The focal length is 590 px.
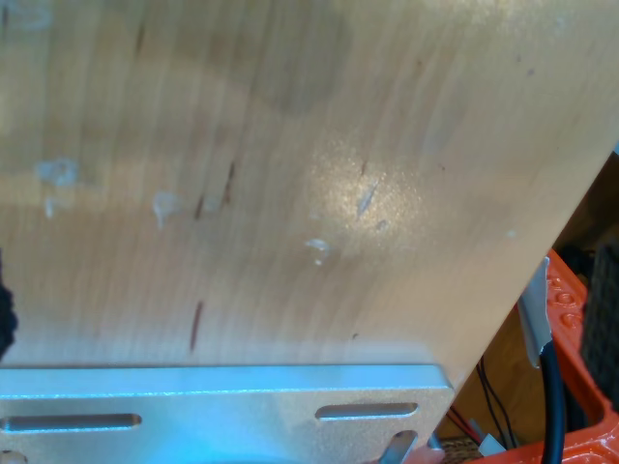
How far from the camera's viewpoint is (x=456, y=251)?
15.1 cm

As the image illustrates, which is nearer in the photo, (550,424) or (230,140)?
(230,140)

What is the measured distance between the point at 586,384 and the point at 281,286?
0.447 feet

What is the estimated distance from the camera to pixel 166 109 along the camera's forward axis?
0.110 meters

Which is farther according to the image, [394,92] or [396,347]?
[396,347]

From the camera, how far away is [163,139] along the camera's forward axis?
113 mm

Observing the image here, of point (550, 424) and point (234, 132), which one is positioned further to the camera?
point (550, 424)

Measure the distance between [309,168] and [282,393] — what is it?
66 mm

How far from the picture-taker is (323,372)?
0.538ft

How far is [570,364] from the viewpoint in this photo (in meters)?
0.225

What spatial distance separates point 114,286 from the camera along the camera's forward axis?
0.131 meters

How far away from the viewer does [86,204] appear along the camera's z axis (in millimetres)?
117

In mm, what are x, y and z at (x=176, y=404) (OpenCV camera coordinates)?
(-35, 44, 150)

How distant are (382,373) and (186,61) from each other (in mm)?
105

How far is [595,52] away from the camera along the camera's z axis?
0.126 m

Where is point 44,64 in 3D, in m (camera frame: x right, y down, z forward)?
(-0.046, -0.028, 0.100)

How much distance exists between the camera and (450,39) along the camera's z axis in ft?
0.381

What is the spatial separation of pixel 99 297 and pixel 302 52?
0.070 metres

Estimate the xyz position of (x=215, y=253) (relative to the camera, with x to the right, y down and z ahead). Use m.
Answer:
(-0.023, 0.005, 0.133)

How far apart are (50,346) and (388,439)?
4.01 inches

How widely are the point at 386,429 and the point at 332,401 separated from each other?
0.98 inches
